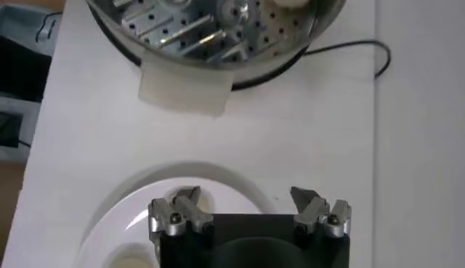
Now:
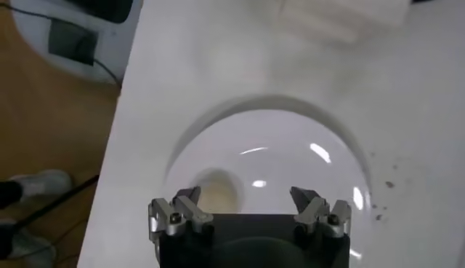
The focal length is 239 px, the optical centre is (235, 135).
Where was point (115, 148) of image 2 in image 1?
[16, 245]
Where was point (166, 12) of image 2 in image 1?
[66, 103]
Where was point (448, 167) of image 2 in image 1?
[342, 197]
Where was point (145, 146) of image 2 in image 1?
[52, 235]
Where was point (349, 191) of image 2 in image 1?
hidden
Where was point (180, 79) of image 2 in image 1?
[85, 162]
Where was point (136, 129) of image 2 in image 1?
[41, 219]
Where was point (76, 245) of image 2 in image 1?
out of view
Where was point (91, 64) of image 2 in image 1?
[15, 146]
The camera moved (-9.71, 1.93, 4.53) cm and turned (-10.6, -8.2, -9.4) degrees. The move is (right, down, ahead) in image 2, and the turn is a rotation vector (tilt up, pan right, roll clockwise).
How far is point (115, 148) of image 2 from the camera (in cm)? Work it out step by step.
Same point in image 1: (16, 245)
Lens distortion: small
With the camera's turn undone = (16, 245) rotated by (10.6, 8.2, 9.4) degrees = (71, 158)
Shift in x = 71 - 115 = -44 px
Pixels from centre = 71 - 235 = -164 px
Depth = (focal length * move right - pixels from centre * move ahead) / shift = (239 * (-9.71) - (-164) * 4.53) / (-44) = (-2320.69 - (-742.92)) / (-44) = -1577.77 / (-44) = 35.9 cm
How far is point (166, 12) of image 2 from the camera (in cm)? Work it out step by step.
Same point in image 1: (66, 103)
Lens distortion: small
With the camera's turn undone = (66, 103) rotated by (10.6, 8.2, 9.4) degrees = (116, 37)
Shift in x = 116 - 166 = -50 px
Pixels from centre = 116 - 235 = -119 px
Depth = (focal length * move right - pixels from centre * move ahead) / shift = (239 * (-9.71) - (-119) * 4.53) / (-50) = (-2320.69 - (-539.07)) / (-50) = -1781.62 / (-50) = 35.6 cm
